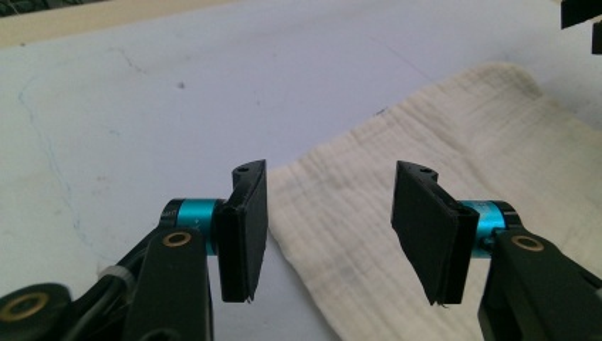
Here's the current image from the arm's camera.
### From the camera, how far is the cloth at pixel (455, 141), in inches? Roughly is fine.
9 inches

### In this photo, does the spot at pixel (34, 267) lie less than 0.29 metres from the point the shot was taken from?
Yes

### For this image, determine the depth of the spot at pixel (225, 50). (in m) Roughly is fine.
0.26 metres

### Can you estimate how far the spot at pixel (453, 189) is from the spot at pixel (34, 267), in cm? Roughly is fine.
24 centimetres

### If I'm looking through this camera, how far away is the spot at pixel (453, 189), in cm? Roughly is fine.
21 centimetres

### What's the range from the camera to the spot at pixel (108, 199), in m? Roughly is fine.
0.17 metres

